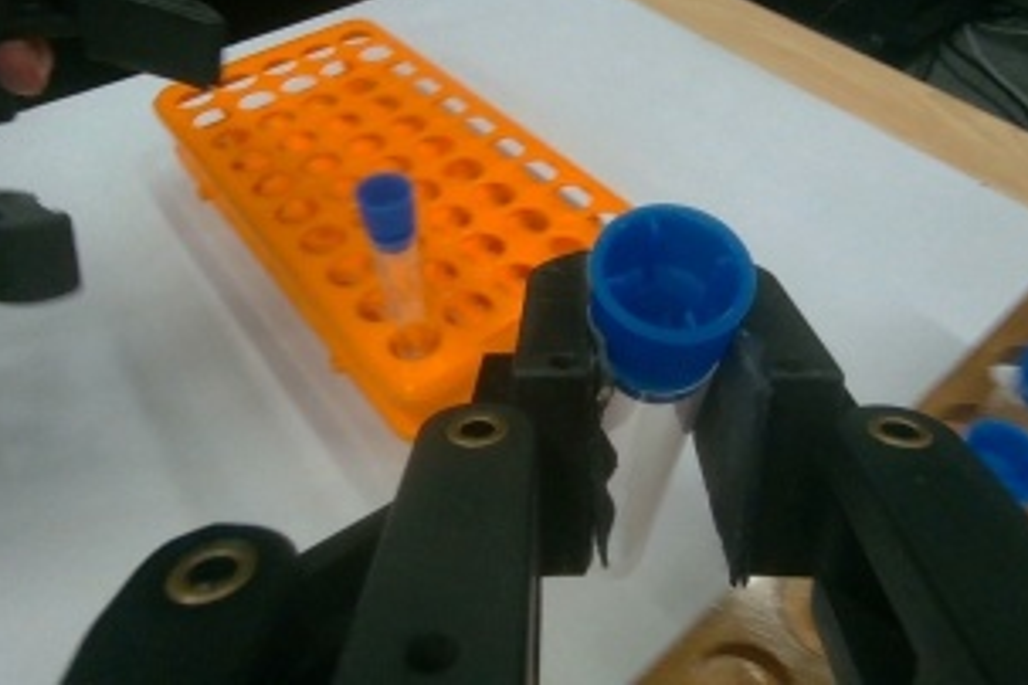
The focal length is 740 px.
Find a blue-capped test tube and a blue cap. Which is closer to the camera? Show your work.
Blue-capped test tube: pixel (385, 191), depth ~ 20.5 cm
Blue cap: pixel (670, 266), depth ~ 8.6 cm
Comparison: 8.6 < 20.5
Closer: blue cap
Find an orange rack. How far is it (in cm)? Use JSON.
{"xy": [330, 110], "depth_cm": 35.3}
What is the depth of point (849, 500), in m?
0.066
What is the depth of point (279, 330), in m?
0.320
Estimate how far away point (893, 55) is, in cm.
157.8
